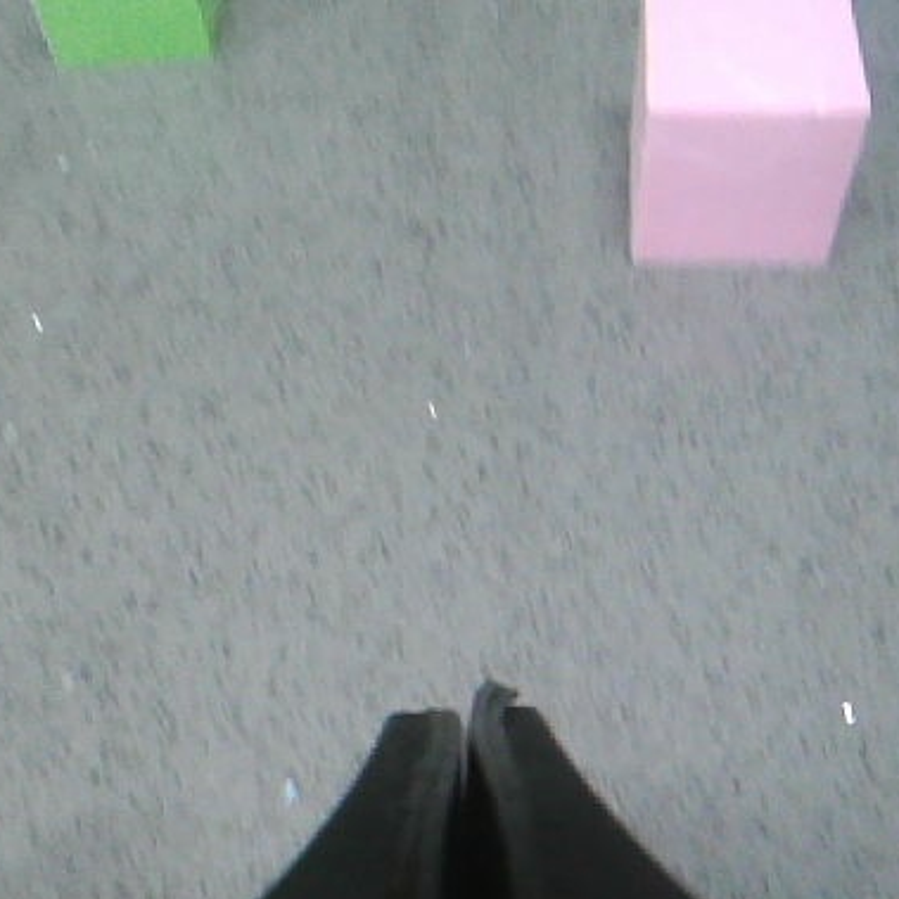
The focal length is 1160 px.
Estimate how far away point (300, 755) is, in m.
0.30
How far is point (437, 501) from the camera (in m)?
0.34
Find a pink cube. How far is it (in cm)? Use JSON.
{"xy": [753, 100], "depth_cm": 33.2}
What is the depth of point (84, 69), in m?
0.45
